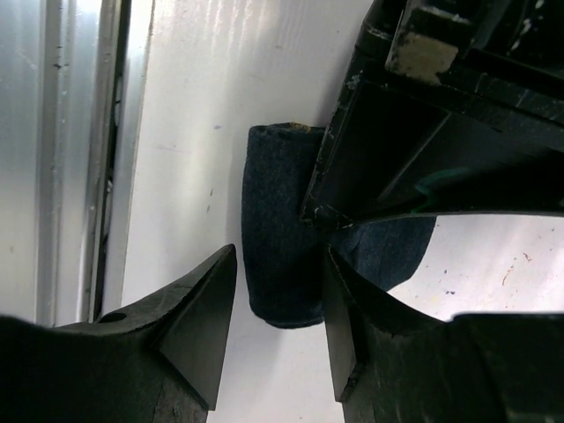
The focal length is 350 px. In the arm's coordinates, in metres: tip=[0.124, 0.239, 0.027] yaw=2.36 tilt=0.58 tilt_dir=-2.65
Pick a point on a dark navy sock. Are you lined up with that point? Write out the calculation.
Dark navy sock: pixel (283, 248)
Spot straight below the gripper: (276, 252)
Error right in the image ≈ 0.002 m
Error up in the image ≈ 0.002 m
Image right, in the arm's axes = (cos(yaw), sin(yaw)) = (cos(2.36), sin(2.36)) = (-0.710, 0.704)
Image up, in the arm's axes = (-sin(yaw), cos(yaw)) = (-0.704, -0.710)
Move = error right · image right + error up · image up = 0.002 · (-0.710, 0.704) + 0.002 · (-0.704, -0.710) = (-0.003, 0.000) m
Target = tip + move = (0.124, 0.239) + (-0.003, 0.000) = (0.121, 0.239) m
Distance to move = √((-0.003)² + 0.000²) = 0.003 m
Lined up (within 0.02 m)? 0.003 < 0.02, so yes
